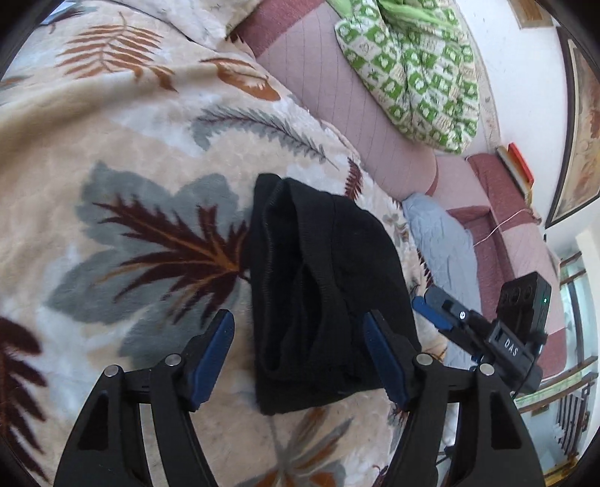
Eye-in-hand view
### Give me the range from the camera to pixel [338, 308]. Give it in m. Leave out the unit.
0.139

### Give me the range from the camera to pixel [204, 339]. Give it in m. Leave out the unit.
0.086

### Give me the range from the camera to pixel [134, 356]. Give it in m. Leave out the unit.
0.082

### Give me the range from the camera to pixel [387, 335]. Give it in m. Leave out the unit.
0.090

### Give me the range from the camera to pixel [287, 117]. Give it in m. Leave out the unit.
0.294

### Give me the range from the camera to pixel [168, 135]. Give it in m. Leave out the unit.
0.137

